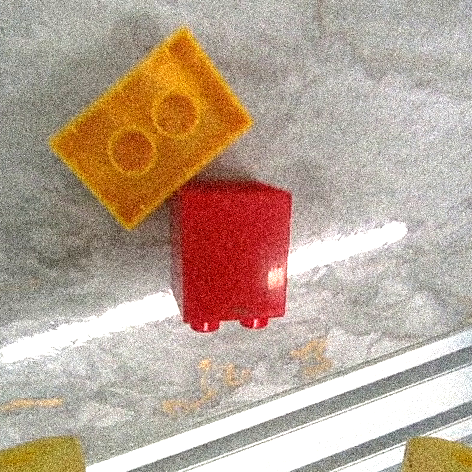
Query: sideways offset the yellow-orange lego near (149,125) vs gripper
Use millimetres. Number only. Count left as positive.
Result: 26
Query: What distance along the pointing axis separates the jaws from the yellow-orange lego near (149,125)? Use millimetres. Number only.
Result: 66
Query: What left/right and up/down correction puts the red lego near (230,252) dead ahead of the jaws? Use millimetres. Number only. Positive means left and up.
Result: 3, 23
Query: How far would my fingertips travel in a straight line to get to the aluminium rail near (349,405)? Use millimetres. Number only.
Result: 123
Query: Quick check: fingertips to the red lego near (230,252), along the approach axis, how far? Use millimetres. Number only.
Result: 56
